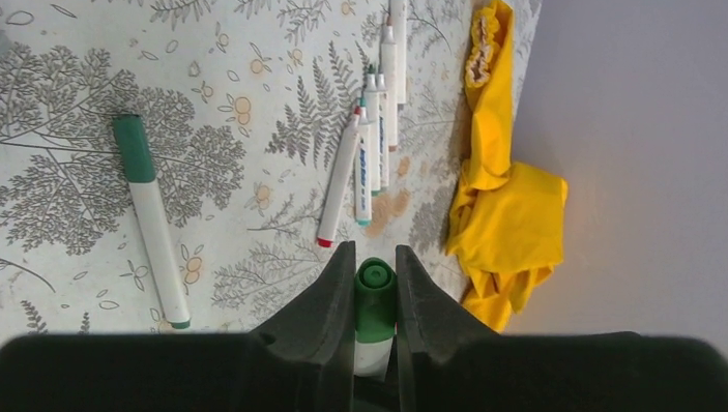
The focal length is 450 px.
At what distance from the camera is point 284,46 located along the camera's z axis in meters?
0.271

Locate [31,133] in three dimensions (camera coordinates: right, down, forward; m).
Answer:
(-0.130, -0.029, 0.179)

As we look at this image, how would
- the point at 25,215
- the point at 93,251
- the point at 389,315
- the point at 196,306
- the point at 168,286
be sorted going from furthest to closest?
the point at 196,306, the point at 168,286, the point at 93,251, the point at 25,215, the point at 389,315

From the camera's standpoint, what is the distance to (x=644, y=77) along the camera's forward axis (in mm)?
630

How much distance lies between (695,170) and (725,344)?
0.829 feet

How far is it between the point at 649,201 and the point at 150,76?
687 millimetres

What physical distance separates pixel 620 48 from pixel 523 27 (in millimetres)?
162

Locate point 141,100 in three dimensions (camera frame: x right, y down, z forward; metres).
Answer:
(-0.103, -0.049, 0.210)

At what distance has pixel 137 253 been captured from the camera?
23.1 cm

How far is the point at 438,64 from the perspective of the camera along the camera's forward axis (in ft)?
1.441

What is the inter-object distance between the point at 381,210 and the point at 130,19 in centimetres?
27.3

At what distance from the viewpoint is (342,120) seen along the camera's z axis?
0.337 m

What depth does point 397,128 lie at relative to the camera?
1.335ft

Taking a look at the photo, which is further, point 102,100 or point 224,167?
point 224,167

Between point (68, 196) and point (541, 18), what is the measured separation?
28.45 inches

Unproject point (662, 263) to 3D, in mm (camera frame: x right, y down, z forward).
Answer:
(448, 86, 644)

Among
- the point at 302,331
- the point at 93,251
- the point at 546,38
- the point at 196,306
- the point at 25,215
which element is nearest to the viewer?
the point at 302,331

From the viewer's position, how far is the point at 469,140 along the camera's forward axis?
561 mm

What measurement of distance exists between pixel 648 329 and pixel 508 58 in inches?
18.90

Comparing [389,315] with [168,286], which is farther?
[168,286]

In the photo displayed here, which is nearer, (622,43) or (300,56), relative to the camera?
(300,56)

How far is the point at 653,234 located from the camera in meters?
0.646

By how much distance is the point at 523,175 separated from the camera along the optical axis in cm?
62.6
